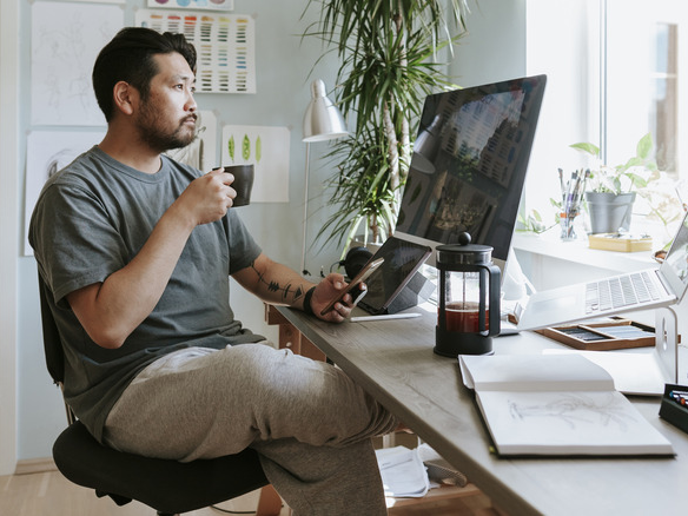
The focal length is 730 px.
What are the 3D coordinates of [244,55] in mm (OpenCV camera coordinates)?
(-416, -844, 3059)

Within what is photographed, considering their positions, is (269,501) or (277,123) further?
(277,123)

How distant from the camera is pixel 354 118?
321 centimetres

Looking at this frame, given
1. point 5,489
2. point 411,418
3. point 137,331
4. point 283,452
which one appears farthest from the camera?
point 5,489

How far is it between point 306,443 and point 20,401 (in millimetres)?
2032

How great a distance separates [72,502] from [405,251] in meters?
1.68

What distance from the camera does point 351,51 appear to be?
121 inches

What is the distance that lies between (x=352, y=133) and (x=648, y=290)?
7.02ft

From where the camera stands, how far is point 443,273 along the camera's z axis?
124cm

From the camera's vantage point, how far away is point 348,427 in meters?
1.24

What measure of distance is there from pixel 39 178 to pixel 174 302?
59.6 inches

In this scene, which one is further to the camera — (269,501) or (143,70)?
(269,501)

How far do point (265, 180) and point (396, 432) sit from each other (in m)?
1.20

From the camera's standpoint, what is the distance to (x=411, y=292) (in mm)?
1717

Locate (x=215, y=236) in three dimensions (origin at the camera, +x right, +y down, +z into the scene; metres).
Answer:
(-0.31, -0.05, 1.78)

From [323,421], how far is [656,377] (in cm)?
53

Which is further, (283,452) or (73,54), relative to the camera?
(73,54)

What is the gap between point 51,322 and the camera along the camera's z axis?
1.54 m

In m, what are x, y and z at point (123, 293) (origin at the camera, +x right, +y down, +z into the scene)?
(-0.42, 0.07, 1.38)

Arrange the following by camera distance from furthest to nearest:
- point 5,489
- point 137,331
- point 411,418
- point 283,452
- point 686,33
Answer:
point 5,489, point 686,33, point 137,331, point 283,452, point 411,418

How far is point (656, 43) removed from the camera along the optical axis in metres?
2.38

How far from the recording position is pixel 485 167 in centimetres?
142

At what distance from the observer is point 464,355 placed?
1218 millimetres
